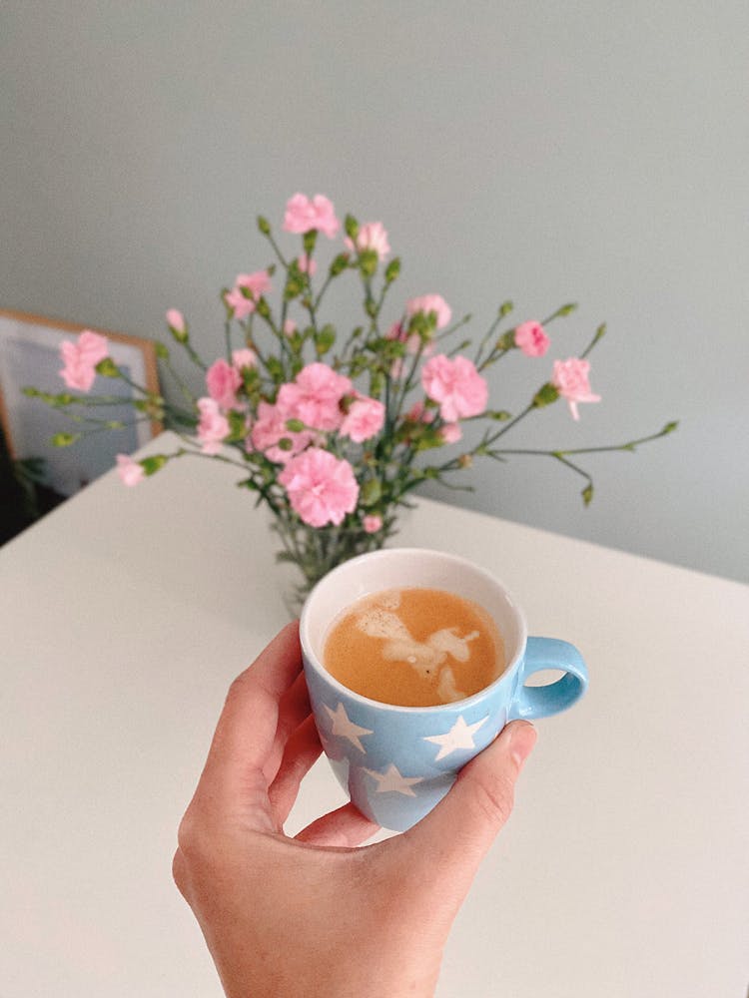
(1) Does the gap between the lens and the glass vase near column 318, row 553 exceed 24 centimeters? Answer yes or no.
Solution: yes
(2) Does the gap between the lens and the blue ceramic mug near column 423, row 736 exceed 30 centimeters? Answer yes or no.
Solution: yes
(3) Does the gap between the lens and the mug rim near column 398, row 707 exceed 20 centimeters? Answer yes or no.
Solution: yes
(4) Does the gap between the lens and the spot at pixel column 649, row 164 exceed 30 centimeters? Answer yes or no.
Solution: yes
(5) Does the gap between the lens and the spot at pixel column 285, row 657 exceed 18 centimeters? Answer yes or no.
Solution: yes
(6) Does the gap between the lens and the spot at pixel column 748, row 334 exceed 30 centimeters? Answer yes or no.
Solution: yes
